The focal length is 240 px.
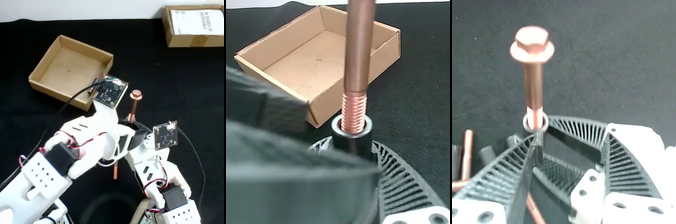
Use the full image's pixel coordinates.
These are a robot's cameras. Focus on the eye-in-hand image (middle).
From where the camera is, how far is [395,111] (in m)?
0.277

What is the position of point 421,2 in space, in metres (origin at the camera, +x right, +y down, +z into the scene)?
(0.160, -0.209, 0.445)

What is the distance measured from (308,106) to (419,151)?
0.122 metres

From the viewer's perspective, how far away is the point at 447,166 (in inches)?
8.54

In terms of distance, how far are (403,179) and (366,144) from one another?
21mm

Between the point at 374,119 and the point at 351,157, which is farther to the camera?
the point at 374,119

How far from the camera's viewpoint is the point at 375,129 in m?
0.266

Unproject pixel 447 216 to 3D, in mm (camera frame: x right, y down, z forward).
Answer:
(35, 33, 75)

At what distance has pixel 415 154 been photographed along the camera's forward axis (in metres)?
0.233

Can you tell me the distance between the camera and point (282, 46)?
38.5 cm

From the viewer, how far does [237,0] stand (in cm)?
54.1

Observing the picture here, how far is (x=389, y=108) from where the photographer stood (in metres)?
0.282

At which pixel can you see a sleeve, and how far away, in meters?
[352, 133], 0.100 meters

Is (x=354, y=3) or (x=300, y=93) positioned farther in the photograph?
(x=300, y=93)

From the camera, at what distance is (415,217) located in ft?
0.245

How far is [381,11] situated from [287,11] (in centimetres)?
18.9

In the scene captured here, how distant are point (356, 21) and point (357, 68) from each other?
0.017 meters

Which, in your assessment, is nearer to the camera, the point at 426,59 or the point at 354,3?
the point at 354,3
